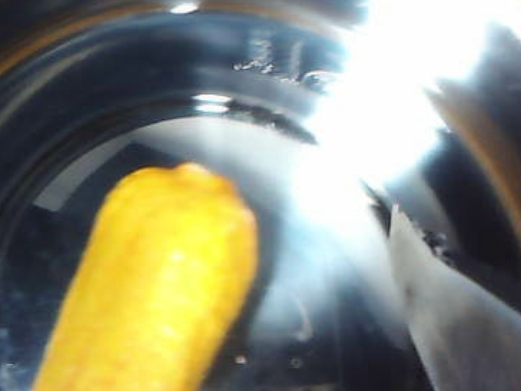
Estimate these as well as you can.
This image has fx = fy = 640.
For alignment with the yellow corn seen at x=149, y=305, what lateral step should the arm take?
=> 0.5 centimeters left, roughly.
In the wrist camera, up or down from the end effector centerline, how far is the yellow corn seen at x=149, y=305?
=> Jog 1.8 centimeters down.
